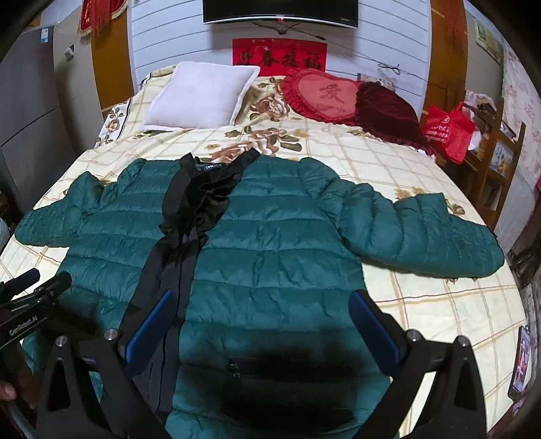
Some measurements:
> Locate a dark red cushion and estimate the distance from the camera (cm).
column 389, row 115, 79 cm
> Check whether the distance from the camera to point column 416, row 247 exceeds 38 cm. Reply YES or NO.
NO
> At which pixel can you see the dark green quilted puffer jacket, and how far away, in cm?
column 271, row 243, 25 cm
